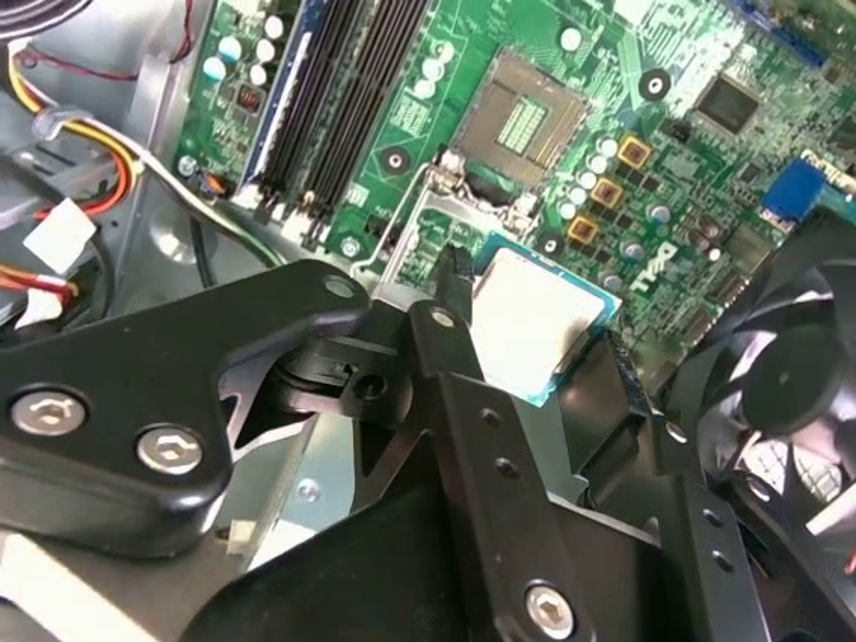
Prompt: Is the socket's width bigger than 6 centimeters? Yes or no?
Response: No.

Prompt: Give the depth of the cpu relative to the camera.
Response: 15.1 centimeters.

Prompt: Which one is more distant from the lens: the socket or the black fan?
Response: The socket.

Prompt: Report the point-to-point distance between the cpu near (541, 328) and the socket near (523, 129).
Response: 11.8 centimeters.

